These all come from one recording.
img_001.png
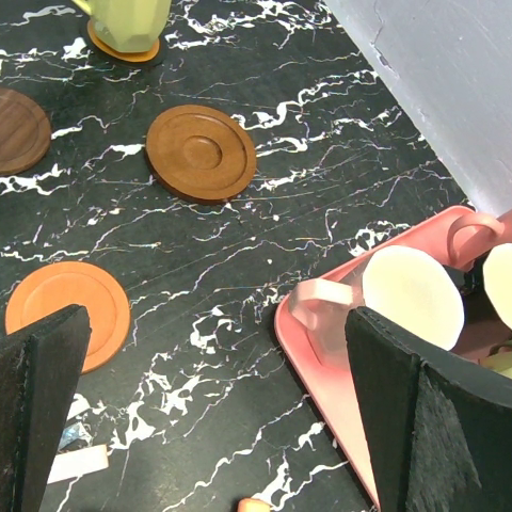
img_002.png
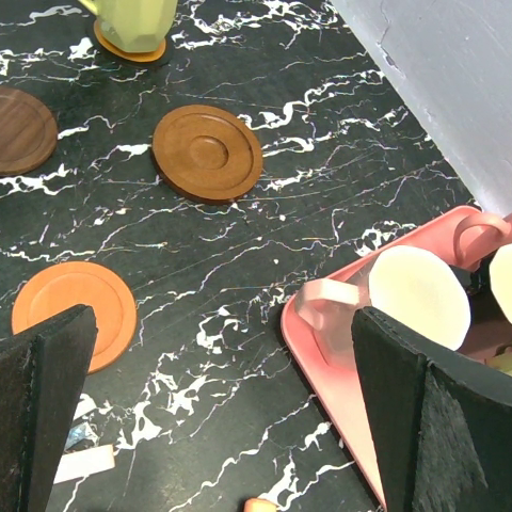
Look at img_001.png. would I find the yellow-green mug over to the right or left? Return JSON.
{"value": "left"}
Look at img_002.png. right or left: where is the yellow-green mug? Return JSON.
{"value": "left"}
